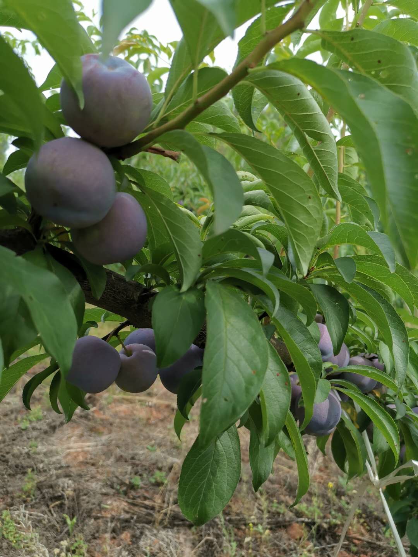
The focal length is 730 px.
The true length of the plum cluster @ (88, 169), not its pixel size, is 0.122 m.
Width-wise, the plum with bloom coating @ (108, 102) comes in at 0.053 m.
Width-wise, the green leaf @ (229, 361) comes in at 0.040 m.
